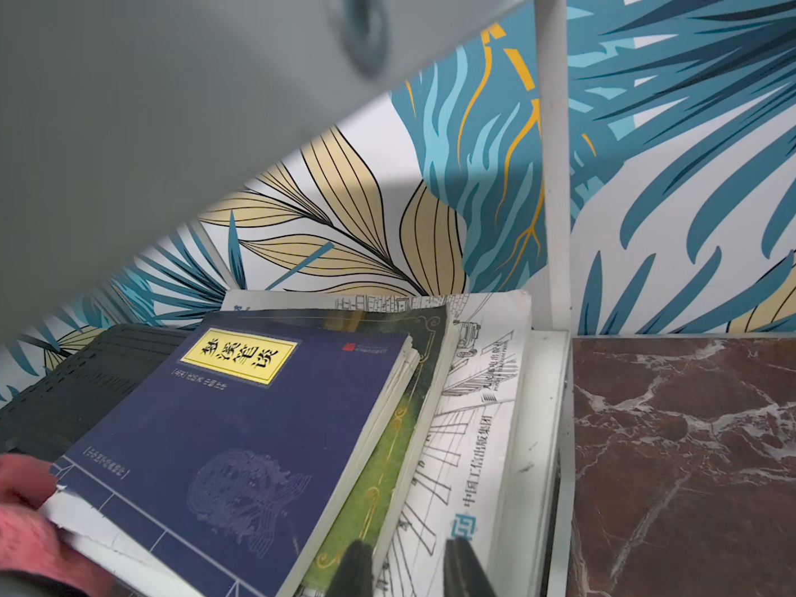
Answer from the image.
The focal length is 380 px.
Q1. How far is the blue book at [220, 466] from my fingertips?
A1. Around 13.5 cm to the blue book at [220, 466].

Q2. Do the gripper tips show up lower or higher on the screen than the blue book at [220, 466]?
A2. The gripper tips are lower in the 2D image.

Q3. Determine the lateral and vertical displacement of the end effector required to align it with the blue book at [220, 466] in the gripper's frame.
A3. Go 9.6 cm to the left and 5.4 cm down.

